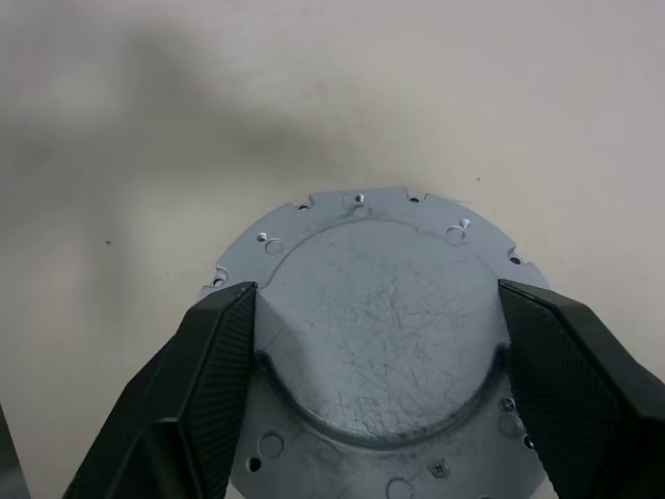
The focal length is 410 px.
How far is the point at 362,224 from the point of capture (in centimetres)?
10.8

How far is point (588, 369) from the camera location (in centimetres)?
6.3

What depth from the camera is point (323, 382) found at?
0.284ft

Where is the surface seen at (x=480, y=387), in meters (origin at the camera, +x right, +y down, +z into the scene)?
(0.032, 0.029, 0.086)

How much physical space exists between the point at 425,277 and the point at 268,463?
54 millimetres

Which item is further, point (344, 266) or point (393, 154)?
point (393, 154)

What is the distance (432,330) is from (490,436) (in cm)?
2.4

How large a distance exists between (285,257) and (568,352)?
0.065 metres

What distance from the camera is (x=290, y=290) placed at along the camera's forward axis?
9.8 centimetres

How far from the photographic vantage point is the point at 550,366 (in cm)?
7.3

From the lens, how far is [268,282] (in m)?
0.100

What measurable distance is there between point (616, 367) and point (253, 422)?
0.066 meters

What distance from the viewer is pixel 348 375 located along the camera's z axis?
0.087 meters

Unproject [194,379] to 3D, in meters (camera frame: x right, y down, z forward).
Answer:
(-0.020, 0.020, 0.061)

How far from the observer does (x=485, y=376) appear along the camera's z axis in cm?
8.7

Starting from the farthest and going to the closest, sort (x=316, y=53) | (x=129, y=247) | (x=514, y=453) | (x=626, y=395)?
(x=316, y=53), (x=129, y=247), (x=514, y=453), (x=626, y=395)

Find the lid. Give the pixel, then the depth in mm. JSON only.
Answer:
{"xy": [378, 312], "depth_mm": 95}

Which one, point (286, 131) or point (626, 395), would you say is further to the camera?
point (286, 131)
